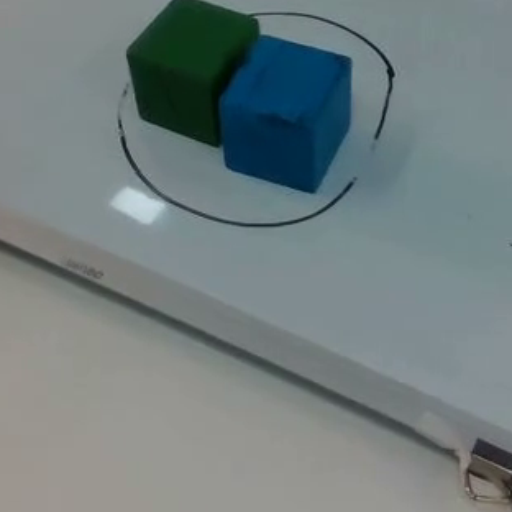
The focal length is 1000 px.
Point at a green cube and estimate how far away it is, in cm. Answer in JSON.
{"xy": [184, 58], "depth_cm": 48.1}
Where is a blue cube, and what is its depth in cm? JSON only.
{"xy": [286, 99], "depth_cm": 45.9}
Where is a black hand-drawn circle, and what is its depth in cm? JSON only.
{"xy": [297, 15], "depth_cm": 57.4}
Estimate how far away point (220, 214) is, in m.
0.482
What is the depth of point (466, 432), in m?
0.404
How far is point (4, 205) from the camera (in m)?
0.492
